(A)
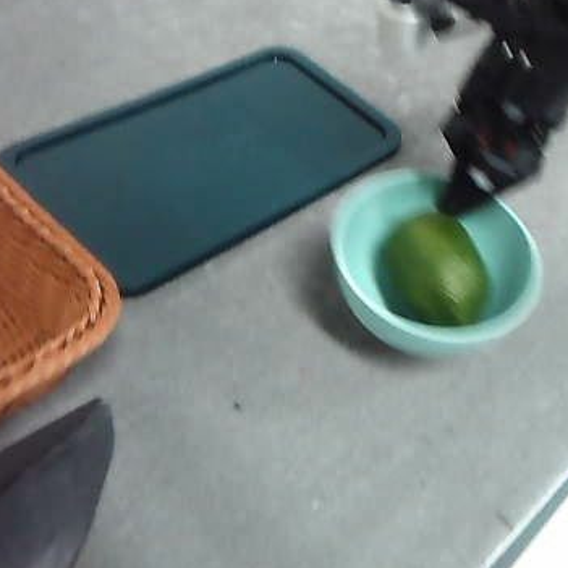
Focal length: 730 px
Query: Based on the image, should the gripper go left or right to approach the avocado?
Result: Right
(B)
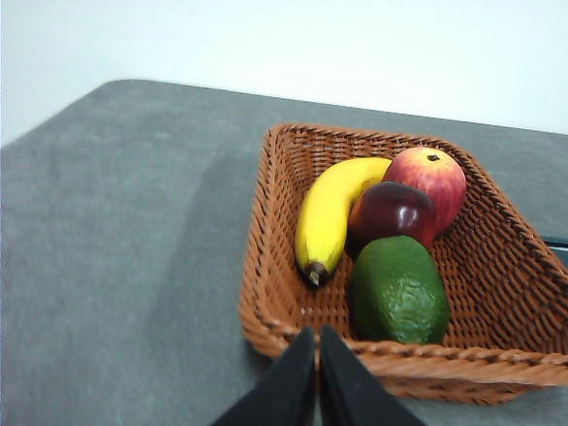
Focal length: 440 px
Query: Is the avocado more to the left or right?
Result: Right
